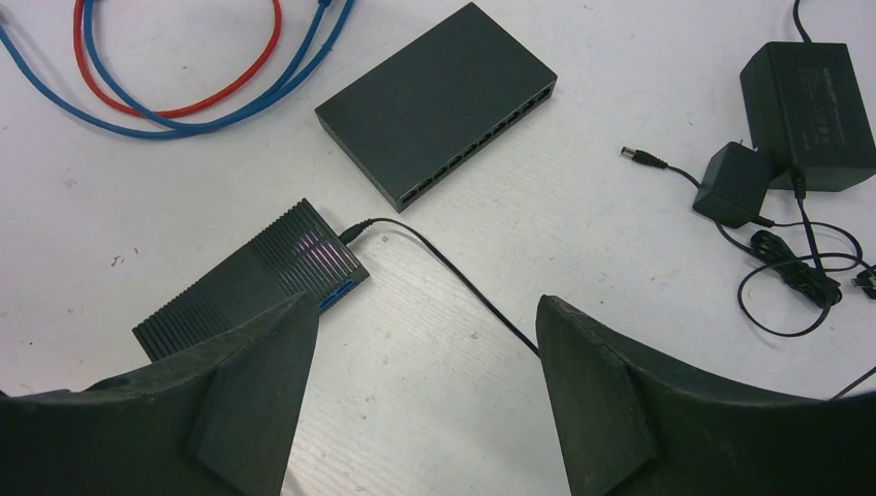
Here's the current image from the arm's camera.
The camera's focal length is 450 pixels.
### What's the distance from the claw tips to the thin black lead in centimeters? Tell me briefly.
roughly 16.7 cm

### In which lateral direction, left or right, does the small adapter at (736, 184) sit relative to the gripper? Tell me briefly.
right

### Say how far the tool tip is from the large power adapter at (811, 102). Answer in centimeters. Answer in a sentence.
It measures 33.6 cm.

### What's the z-distance of the small adapter at (736, 184) from the camera in centimeters? Tell me briefly.
Looks like 30.4 cm.

